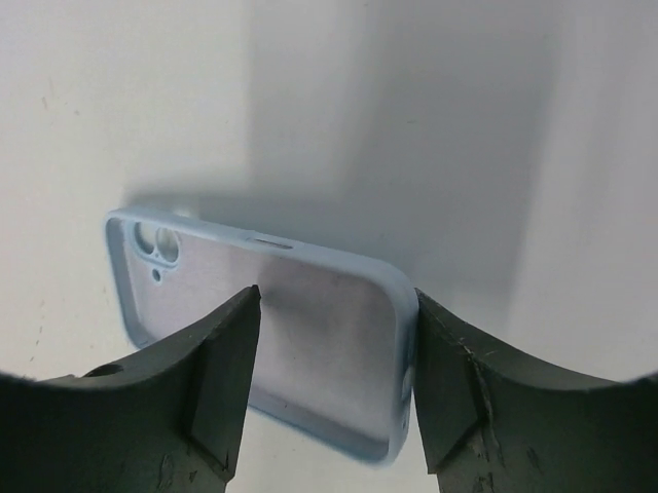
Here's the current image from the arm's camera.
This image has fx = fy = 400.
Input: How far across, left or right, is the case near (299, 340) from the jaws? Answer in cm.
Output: Maybe 1.3 cm to the left.
